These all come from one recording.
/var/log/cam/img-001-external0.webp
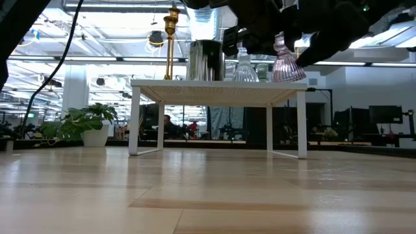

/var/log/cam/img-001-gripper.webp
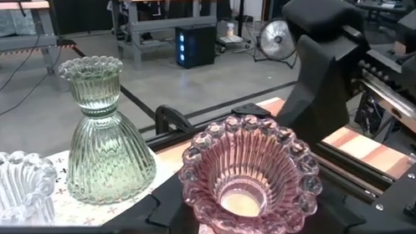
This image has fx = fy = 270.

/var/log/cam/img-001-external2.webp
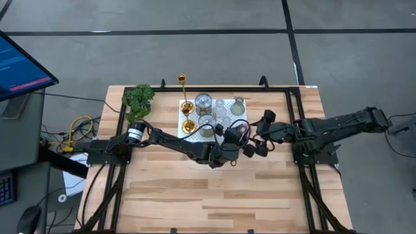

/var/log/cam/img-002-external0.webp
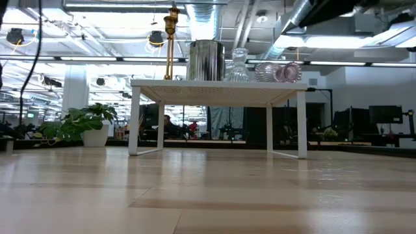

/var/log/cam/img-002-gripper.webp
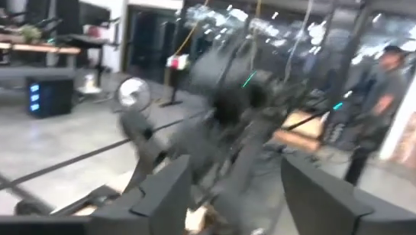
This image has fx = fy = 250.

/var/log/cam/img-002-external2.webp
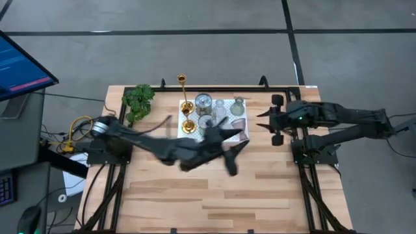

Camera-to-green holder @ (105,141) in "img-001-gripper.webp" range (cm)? 21.4
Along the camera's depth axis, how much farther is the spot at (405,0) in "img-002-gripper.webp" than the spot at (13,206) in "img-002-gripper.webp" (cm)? 146.7
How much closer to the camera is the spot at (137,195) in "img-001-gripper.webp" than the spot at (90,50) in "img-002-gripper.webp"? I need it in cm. 329.9
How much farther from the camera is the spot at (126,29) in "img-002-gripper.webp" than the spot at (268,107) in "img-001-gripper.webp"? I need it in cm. 385.5
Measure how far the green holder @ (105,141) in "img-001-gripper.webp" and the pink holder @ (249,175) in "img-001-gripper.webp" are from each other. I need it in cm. 15.6
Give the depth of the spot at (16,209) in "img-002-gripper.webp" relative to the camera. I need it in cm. 59.8
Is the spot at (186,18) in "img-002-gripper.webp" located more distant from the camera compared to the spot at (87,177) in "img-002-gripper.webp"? yes
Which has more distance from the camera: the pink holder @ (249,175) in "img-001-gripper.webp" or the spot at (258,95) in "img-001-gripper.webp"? spot at (258,95) in "img-001-gripper.webp"
